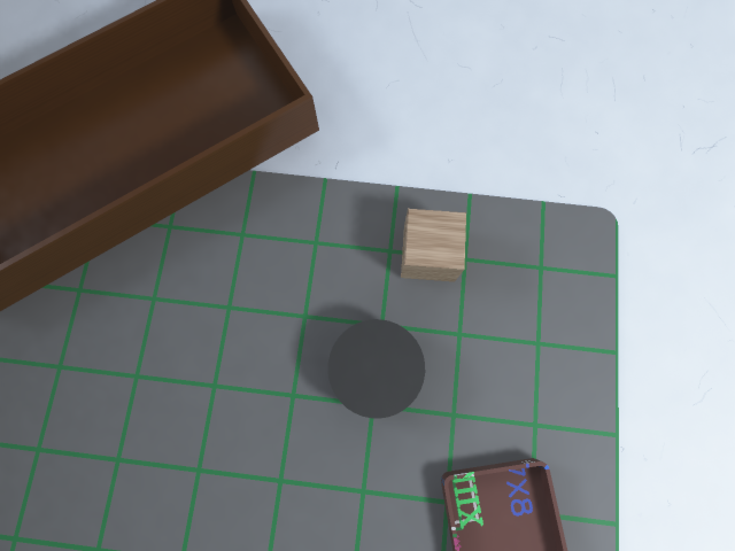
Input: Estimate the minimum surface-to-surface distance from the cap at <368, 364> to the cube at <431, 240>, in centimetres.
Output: 3.2 cm
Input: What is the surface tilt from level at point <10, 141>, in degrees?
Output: 0°
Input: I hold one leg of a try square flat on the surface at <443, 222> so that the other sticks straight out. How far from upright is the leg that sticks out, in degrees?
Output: 0°
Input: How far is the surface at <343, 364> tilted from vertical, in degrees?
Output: 90°
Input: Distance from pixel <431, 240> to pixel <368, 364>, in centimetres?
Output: 8.0 cm
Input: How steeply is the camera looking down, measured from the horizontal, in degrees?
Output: 77°
